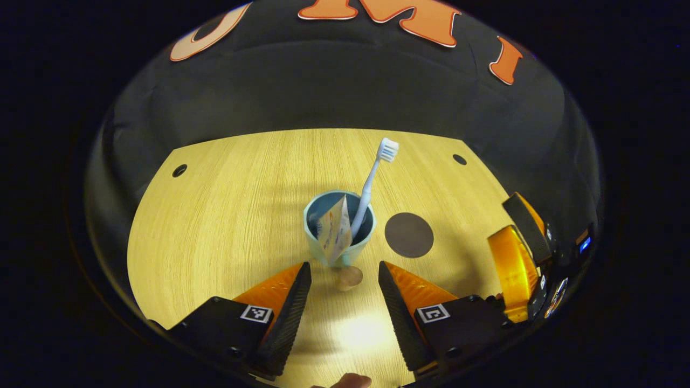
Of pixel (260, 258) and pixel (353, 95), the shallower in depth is pixel (260, 258).
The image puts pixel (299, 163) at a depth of 403 millimetres.
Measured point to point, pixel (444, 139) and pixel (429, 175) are 303 millimetres apart.
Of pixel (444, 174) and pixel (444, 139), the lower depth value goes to pixel (444, 174).
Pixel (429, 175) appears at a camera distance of 420 millimetres.
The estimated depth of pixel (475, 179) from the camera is 461 millimetres.
